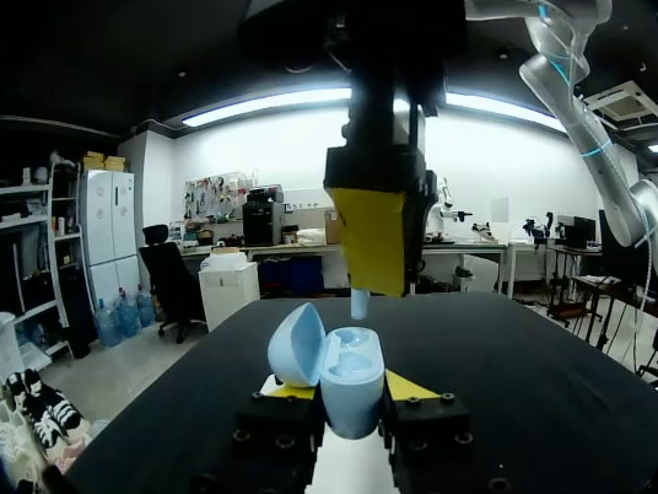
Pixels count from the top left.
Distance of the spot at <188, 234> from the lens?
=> Around 325.3 cm.
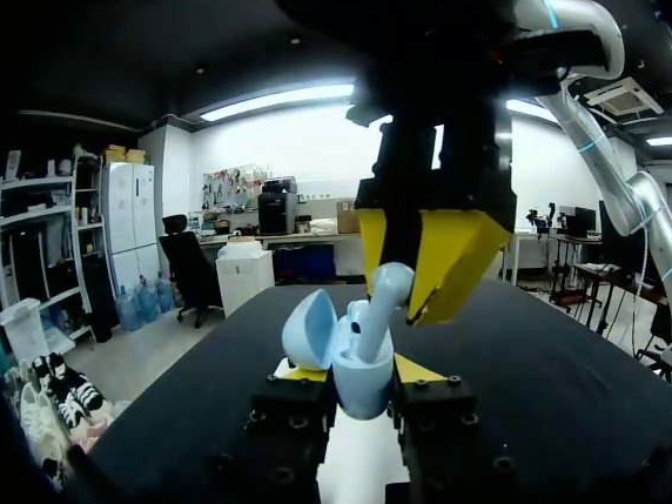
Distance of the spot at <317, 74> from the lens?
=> Around 241.3 cm.
